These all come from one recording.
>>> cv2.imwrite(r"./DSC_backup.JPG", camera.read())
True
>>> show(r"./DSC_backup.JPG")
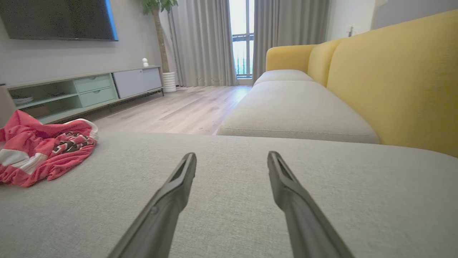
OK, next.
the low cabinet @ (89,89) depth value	1.87 m
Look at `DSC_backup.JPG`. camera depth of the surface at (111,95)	2.13 m
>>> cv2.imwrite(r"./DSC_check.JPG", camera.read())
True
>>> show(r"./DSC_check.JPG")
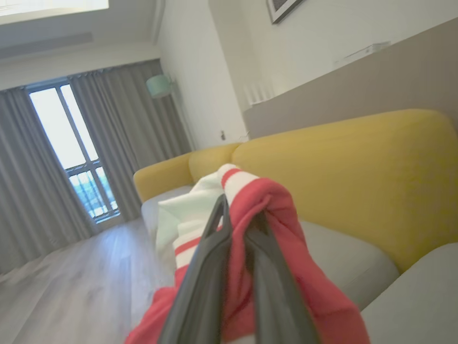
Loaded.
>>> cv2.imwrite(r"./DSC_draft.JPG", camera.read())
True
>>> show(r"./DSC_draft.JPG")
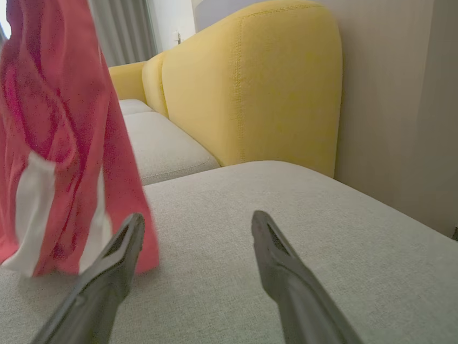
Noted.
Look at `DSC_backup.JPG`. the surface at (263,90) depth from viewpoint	1.08 m
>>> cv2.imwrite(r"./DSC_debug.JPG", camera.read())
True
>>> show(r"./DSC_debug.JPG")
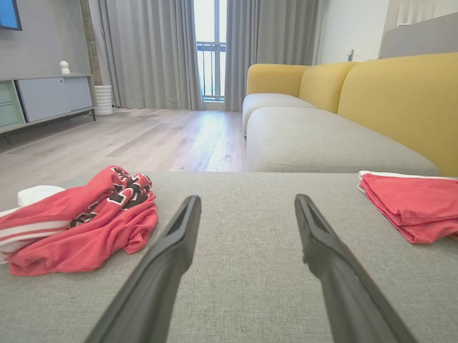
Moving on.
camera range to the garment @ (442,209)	0.26 m
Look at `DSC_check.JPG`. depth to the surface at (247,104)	1.84 m
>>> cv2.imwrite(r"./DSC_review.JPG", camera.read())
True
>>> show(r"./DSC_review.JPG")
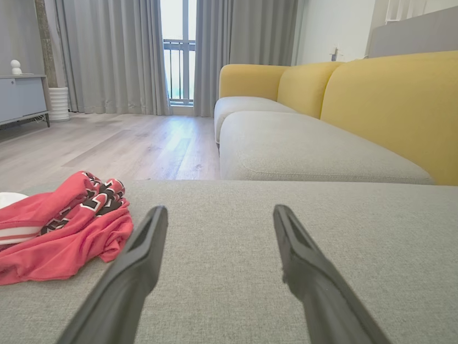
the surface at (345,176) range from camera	0.71 m
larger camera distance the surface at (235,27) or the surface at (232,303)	The surface at (235,27)
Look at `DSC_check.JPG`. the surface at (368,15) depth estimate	1.07 m
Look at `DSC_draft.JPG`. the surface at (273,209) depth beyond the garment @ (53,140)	0.17 m
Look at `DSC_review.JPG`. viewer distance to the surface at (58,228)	0.28 m
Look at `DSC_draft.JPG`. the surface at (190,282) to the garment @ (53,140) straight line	0.18 m
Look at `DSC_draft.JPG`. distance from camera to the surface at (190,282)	0.25 m
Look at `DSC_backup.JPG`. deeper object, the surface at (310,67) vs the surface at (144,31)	The surface at (144,31)
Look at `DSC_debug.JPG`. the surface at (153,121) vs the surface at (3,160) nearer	The surface at (3,160)
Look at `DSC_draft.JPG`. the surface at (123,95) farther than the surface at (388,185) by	1.92 m
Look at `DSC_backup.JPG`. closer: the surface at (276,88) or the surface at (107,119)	The surface at (276,88)
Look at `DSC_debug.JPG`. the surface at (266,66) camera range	2.73 m
